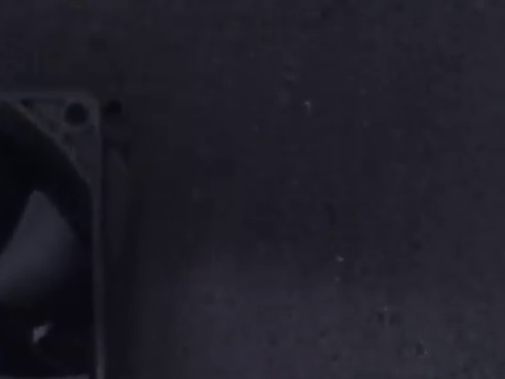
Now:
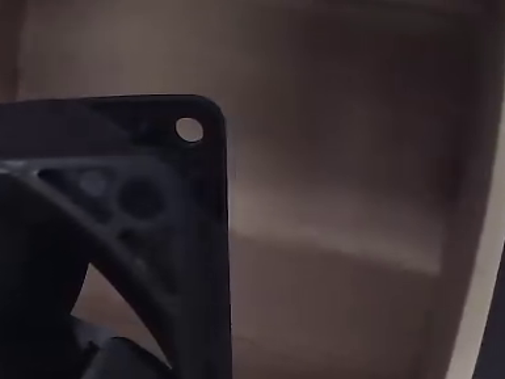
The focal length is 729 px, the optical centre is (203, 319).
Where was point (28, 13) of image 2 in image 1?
out of view
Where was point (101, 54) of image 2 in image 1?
out of view
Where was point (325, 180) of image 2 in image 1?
out of view
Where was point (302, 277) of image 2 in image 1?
out of view
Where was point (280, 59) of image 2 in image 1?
out of view
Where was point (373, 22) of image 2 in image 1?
out of view
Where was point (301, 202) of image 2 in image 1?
out of view
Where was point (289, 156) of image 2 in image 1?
out of view
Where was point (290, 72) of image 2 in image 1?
out of view
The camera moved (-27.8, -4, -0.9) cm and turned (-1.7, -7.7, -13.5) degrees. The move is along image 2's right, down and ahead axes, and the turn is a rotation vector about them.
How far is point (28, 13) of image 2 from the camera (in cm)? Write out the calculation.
Match in image 1: out of view, so can't triangulate
Depth ≈ 23.8 cm
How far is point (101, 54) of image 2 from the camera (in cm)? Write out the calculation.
Match in image 1: out of view, so can't triangulate
Depth ≈ 24.4 cm
